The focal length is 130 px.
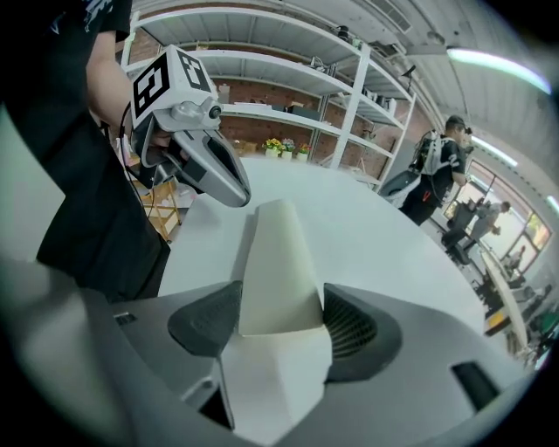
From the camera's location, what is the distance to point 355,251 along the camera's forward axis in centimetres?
19.0

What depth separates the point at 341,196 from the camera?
13.89 inches

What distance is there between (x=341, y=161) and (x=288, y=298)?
2418 mm

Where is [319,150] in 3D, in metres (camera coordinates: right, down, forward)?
(0.577, -1.073, 1.819)

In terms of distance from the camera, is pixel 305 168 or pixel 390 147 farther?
pixel 390 147

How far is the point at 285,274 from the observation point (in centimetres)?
10.0

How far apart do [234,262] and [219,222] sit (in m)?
0.07

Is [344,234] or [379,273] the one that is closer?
[379,273]

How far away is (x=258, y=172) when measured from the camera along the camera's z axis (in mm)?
387

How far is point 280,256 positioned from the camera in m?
0.11

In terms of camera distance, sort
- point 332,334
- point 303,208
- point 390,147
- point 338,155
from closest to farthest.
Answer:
point 332,334 < point 303,208 < point 338,155 < point 390,147

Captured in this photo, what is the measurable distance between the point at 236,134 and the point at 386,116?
180.9cm

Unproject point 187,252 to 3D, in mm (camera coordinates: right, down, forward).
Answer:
(-111, 37, 134)

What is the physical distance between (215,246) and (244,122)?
1761 millimetres

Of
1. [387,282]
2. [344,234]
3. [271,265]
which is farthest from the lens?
[344,234]

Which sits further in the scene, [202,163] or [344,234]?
[344,234]

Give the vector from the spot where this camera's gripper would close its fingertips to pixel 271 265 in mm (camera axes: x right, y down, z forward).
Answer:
(-1, -16, 1)

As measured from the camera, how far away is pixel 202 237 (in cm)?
15.6

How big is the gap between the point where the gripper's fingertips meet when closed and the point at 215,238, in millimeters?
99

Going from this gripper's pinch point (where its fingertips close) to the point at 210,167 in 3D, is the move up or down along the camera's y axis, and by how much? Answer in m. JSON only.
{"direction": "up", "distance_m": 0.107}

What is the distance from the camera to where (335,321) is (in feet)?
0.23

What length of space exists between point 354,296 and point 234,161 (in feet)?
0.63

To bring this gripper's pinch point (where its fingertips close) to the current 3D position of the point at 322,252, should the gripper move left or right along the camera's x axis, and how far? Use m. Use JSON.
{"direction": "right", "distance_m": 0.065}

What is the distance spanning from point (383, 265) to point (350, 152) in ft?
7.81

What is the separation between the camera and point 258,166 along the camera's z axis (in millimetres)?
438

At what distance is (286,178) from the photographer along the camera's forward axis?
15.04 inches

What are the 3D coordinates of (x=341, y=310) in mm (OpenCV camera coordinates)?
(37, 55, 68)
